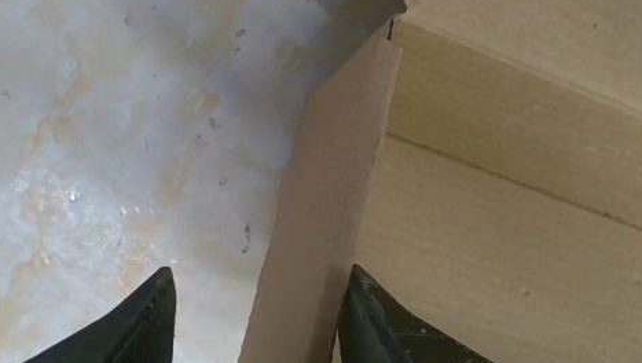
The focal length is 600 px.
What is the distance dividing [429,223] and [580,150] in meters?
0.049

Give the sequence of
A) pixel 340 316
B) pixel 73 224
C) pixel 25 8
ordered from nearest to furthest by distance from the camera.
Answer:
pixel 340 316, pixel 25 8, pixel 73 224

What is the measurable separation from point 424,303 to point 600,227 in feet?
0.238

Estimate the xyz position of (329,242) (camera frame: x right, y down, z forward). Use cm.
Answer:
(0.1, 1.4, 13.7)

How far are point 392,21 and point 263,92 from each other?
0.174ft

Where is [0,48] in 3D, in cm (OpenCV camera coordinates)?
(-9.1, -3.8, 16.0)

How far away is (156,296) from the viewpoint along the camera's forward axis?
0.380ft

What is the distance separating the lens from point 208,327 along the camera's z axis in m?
0.209

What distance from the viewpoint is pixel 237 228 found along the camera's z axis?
197mm

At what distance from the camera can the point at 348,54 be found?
18.2 centimetres

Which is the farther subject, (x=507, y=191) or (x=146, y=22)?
(x=507, y=191)

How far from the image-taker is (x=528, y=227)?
0.689 ft

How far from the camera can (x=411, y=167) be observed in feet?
0.647

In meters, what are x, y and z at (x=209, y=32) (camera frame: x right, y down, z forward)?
(-0.033, -0.043, 0.171)

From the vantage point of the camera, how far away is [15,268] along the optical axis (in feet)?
0.610

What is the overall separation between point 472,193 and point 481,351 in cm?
5.3

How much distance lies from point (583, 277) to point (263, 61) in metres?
0.134

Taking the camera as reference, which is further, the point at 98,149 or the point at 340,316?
the point at 98,149

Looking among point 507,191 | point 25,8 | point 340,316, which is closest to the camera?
point 340,316

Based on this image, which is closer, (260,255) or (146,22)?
(146,22)

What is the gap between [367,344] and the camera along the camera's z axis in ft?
0.349

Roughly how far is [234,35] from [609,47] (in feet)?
0.322

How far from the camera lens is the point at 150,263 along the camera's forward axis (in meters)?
0.195
